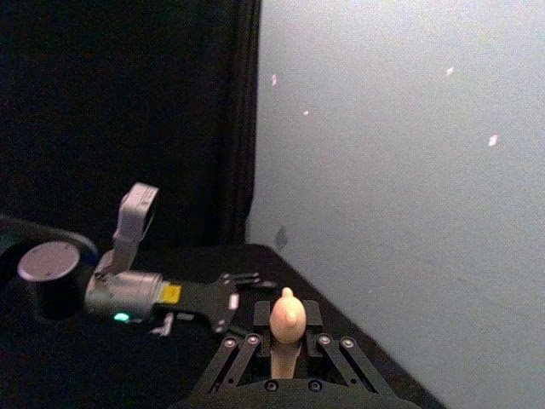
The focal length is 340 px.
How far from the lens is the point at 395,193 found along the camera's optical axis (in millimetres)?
537

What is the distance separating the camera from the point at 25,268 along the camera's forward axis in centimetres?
35.8

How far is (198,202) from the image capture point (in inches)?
39.86

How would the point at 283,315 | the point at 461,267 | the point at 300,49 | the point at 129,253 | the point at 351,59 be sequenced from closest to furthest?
the point at 283,315 → the point at 129,253 → the point at 461,267 → the point at 351,59 → the point at 300,49

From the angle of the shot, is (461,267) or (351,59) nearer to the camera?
(461,267)

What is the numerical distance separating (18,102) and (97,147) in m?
0.18

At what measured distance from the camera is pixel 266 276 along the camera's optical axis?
0.77 m

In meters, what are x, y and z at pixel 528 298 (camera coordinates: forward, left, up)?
(0.371, -0.288, -0.105)

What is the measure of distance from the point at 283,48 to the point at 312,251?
1.690 ft

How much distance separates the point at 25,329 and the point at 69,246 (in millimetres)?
229

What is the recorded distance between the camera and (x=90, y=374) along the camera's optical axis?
1.457ft

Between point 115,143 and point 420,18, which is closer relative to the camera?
point 420,18

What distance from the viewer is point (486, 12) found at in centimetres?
40.1

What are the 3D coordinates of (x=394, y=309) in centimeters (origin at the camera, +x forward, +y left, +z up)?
(54.3, -20.1, -17.1)

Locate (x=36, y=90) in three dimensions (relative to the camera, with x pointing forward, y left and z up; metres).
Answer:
(0.764, 0.540, 0.262)

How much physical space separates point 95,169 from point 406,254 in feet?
2.50

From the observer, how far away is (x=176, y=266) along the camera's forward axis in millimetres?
769

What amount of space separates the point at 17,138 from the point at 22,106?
0.07m

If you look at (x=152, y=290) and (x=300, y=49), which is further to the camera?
(x=300, y=49)

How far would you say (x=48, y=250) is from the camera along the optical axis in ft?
1.25

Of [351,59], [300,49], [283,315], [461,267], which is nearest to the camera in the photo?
[283,315]

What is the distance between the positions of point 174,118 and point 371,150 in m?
0.57

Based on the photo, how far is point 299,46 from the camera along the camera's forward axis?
77.7 cm
